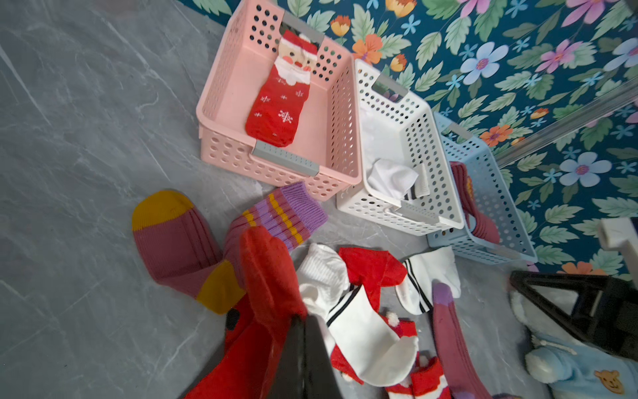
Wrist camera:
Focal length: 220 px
The red Santa sock at 273,117 sits, compared with the white basket at 406,140, to the left in the photo.
Along the image's vertical axis, the pink basket at 324,144 is displaced from the striped sock at 178,248 in this direction: up.
Centring the striped sock at 178,248 horizontally in the photo means moving it to the right.
Left/right direction to push the striped sock at 178,248 to the pink basket at 324,144: right.
the striped sock at 178,248 is the destination; in depth from the camera, the pink basket at 324,144 goes closer
Along the image's vertical axis, the striped sock at 178,248 is displaced from the white basket at 406,140 in this direction: down.
